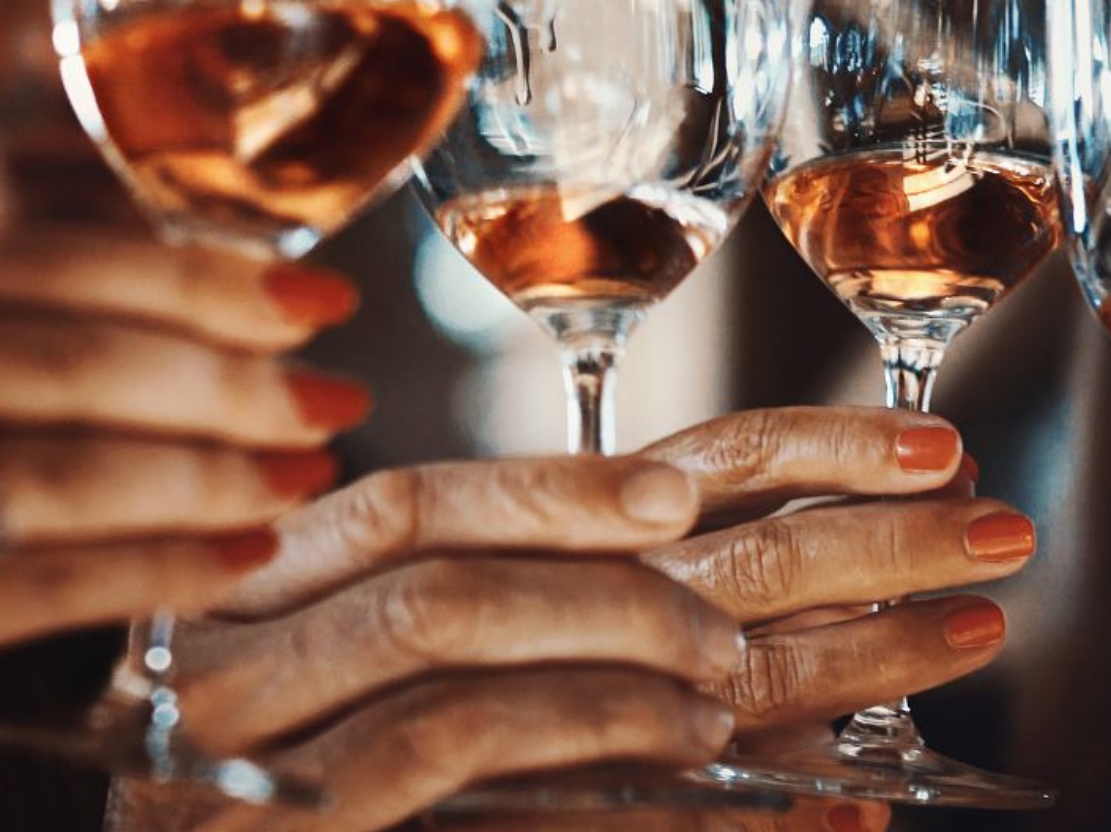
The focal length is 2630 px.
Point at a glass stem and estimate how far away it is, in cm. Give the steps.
Pixel: (911, 396)
Edge pixels: (878, 746), (914, 334)
Size in pixels = sqrt((914 - 878)^2 + (746 - 334)^2) = 414 px
Actual size ≈ 9.1 cm
Depth = focal length * actual size / size in pixels = 2630 * 9.1 / 414 = 57.8 cm
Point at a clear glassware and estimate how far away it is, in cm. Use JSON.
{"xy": [917, 112], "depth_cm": 54.8}
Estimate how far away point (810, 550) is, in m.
0.60
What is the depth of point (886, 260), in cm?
55.4
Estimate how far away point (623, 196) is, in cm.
49.4
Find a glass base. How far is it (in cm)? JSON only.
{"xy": [131, 750], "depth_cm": 39.9}
